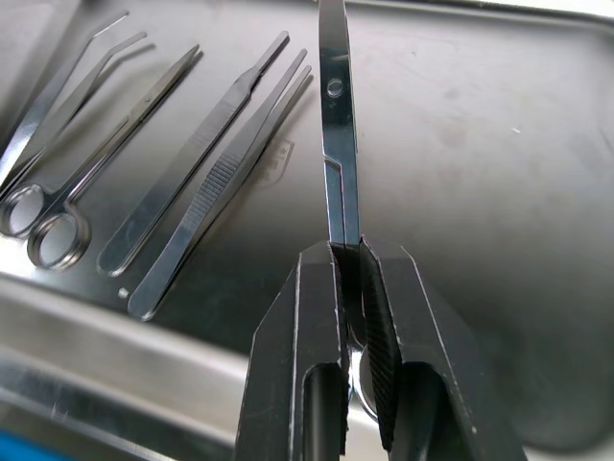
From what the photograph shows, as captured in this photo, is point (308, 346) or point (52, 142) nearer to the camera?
point (308, 346)

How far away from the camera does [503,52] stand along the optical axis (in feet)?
0.545

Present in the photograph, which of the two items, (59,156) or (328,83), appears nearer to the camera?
(328,83)

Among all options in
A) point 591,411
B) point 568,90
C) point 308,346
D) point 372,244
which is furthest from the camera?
point 568,90

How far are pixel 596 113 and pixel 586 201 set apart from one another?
1.64 inches

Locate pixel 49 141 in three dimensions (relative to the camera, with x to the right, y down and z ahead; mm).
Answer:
(-119, -40, 171)

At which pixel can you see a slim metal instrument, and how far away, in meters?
(335, 143), 0.101 meters

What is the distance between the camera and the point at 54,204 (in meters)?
0.158

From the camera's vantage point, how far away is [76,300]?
0.466 feet

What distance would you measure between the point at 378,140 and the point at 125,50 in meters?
0.138

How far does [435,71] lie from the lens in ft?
0.546

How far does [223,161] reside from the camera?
158mm

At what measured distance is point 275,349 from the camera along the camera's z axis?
2.43 inches

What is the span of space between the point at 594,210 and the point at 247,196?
0.131 meters

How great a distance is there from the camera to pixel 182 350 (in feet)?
0.427

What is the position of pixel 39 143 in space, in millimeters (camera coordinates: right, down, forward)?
(-123, -39, 171)

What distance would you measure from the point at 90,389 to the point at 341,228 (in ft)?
0.348

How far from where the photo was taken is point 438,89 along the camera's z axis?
16.3cm
